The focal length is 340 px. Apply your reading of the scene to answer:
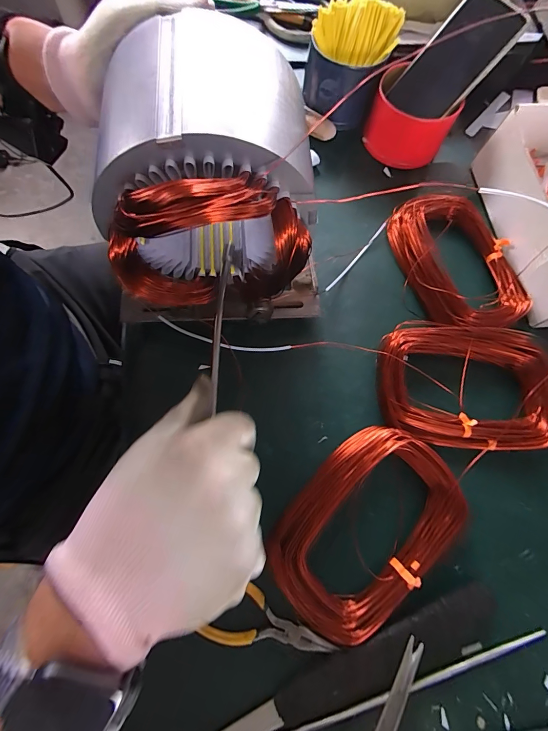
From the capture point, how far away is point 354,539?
0.31 m

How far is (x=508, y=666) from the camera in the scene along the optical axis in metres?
0.30

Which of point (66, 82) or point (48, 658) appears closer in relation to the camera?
point (48, 658)

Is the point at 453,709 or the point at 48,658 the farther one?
the point at 453,709

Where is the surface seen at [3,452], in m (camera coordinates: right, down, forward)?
(-0.233, 0.075, 0.293)

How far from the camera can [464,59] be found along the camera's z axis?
15.12 inches

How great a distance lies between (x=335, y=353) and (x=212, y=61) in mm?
262

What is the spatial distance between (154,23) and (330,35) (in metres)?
0.31

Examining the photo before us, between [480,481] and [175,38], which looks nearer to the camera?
[175,38]

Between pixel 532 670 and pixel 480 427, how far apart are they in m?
0.20

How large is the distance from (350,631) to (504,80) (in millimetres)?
735

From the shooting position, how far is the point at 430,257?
39.3cm

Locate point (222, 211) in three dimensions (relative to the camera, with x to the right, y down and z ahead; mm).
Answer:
(-30, -88, 193)

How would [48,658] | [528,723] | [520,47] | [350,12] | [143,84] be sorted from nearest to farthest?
[48,658] < [143,84] < [528,723] < [350,12] < [520,47]

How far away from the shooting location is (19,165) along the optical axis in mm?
1351

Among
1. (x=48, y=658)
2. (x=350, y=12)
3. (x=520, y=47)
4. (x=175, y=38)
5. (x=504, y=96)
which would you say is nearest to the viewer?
(x=48, y=658)

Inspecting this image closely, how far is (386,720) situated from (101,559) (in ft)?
0.84

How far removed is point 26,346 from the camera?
1.045 feet

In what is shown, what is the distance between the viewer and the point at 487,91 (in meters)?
0.51

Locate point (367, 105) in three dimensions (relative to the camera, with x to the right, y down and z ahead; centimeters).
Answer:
(12.4, -34.5, 44.6)

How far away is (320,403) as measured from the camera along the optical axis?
348 millimetres

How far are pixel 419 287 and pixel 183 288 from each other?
26.4cm

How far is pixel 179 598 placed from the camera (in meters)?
0.17
